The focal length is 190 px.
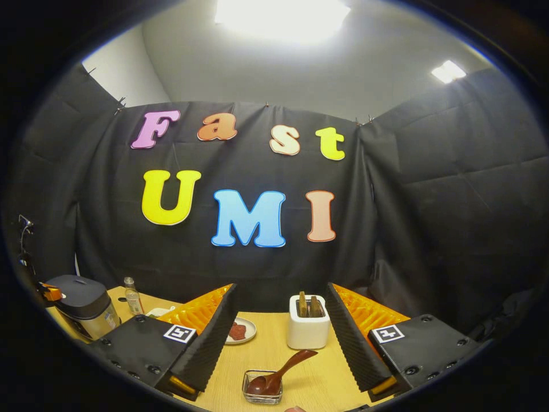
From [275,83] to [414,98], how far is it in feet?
7.234

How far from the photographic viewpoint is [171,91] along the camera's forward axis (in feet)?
7.754

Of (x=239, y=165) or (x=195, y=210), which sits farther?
(x=239, y=165)

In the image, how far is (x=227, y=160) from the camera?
100.3cm

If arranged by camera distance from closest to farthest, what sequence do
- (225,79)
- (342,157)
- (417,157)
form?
(417,157), (342,157), (225,79)

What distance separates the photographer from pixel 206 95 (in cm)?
257.6

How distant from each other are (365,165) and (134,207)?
1493mm

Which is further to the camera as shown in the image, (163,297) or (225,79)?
(225,79)

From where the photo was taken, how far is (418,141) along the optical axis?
0.691 metres

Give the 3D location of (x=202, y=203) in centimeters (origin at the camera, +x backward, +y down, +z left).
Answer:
(-91.3, -1.3, 37.9)

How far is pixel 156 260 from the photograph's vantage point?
782 mm

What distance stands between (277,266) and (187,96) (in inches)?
140.40

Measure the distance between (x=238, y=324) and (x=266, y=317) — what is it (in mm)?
148

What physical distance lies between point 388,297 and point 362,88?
2.862 meters

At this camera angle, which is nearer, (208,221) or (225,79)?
(208,221)

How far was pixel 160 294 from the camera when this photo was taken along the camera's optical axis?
0.740 m

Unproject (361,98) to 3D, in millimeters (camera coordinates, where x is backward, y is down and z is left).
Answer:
(-2125, -1886, -1297)

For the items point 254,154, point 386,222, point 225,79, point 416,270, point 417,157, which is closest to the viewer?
point 416,270

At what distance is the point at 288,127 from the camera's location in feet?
3.821

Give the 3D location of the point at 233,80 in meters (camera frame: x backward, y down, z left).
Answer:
(-2.201, -2.240, 0.679)

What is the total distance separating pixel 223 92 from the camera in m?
2.491

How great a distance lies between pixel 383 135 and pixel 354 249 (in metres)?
0.875

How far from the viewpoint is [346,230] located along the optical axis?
1.020 metres
